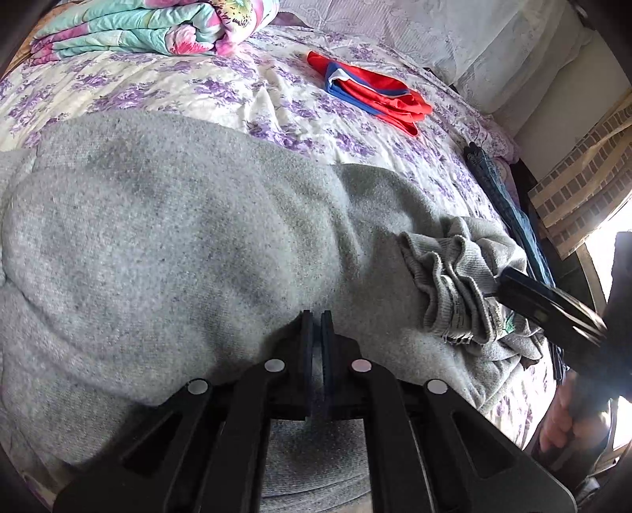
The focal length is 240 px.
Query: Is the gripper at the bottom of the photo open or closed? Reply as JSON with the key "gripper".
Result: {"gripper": "closed"}
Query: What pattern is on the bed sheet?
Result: purple flowers on white
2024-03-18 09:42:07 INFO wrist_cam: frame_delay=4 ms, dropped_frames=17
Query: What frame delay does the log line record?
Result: The log line records a frame delay of 4 ms.
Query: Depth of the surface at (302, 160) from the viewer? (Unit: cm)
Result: It's roughly 14.7 cm from the lens.
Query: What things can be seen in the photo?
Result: bed, grey garment, red and blue cloth, dark blue cloth, folded blanket, grippers, hand
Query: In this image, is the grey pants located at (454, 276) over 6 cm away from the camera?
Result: yep
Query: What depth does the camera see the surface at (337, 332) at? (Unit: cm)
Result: Looks like 12.0 cm.
